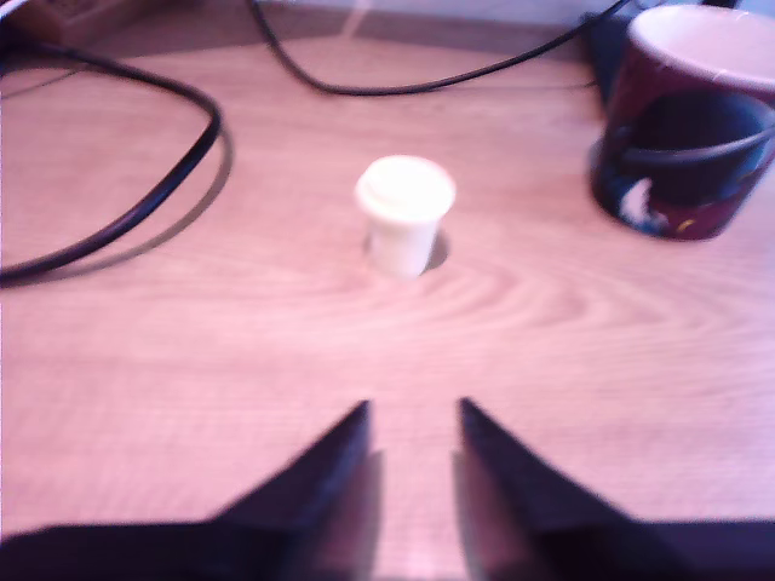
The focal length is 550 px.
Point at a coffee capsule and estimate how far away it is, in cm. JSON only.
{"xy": [405, 214], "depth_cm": 20.3}
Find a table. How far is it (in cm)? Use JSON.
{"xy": [580, 363], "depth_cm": 20.5}
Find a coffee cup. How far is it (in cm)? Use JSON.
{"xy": [687, 120], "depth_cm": 22.2}
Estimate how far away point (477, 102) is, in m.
0.358
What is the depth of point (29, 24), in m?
0.367
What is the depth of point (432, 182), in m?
0.212
